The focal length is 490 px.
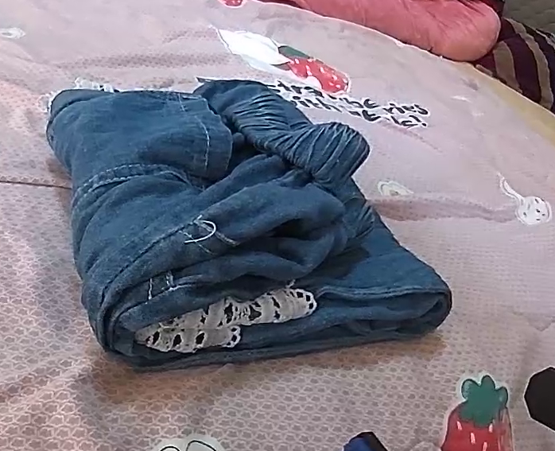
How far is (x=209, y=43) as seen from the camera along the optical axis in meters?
0.513

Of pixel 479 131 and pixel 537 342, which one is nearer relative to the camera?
pixel 537 342

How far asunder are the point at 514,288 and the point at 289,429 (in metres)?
0.214

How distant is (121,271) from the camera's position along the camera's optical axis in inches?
6.12

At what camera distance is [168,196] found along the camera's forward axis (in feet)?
0.608

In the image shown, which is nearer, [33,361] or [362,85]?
[33,361]

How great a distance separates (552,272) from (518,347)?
0.383 ft

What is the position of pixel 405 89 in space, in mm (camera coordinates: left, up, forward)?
(-168, 173, 595)

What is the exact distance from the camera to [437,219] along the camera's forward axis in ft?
1.144

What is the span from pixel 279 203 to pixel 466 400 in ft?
0.449

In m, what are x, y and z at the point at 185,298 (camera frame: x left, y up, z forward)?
(0.030, -0.024, 0.159)

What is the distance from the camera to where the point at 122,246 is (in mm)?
161

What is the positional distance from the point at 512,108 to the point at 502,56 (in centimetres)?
43.7

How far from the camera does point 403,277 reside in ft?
0.764

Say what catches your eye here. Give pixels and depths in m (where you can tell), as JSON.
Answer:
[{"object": "blue pants", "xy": [237, 229], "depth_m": 0.173}, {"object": "striped pillow", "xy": [547, 69]}]

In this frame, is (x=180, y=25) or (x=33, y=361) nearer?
(x=33, y=361)

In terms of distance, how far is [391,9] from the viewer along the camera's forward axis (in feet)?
3.103

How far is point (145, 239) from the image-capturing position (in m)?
0.161
